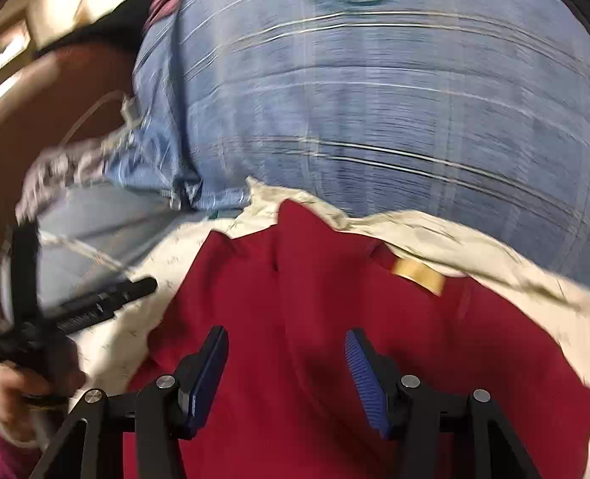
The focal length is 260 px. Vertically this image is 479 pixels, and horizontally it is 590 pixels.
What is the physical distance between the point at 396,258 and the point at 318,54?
22.0 centimetres

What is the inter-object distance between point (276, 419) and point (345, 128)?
257 mm

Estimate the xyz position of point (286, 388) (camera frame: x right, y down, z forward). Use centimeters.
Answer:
(-0.5, 10.2, 15.8)

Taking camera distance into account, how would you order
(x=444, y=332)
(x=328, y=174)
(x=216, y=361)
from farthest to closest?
(x=328, y=174)
(x=444, y=332)
(x=216, y=361)

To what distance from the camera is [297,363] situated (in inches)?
6.71

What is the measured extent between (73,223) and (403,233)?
50.3cm

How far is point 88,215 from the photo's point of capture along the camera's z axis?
350mm

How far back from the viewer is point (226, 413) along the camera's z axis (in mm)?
148

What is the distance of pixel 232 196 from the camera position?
0.380 meters

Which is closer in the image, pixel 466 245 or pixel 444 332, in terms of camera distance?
pixel 444 332

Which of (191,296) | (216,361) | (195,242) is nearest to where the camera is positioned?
(216,361)

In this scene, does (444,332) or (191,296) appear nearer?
(444,332)

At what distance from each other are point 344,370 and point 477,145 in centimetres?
21.1

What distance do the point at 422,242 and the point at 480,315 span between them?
0.086m

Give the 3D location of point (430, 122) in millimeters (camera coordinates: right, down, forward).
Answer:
(120, -105, 191)

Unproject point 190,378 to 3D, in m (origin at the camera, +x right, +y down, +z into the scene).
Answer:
(-0.035, 0.046, 0.073)

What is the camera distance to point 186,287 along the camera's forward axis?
9.30 inches

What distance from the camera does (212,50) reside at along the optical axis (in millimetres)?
293

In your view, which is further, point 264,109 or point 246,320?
point 264,109

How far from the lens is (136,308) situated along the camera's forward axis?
254 millimetres

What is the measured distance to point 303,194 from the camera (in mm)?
303

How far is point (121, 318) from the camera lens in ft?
0.820

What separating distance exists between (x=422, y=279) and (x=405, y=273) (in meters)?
0.017
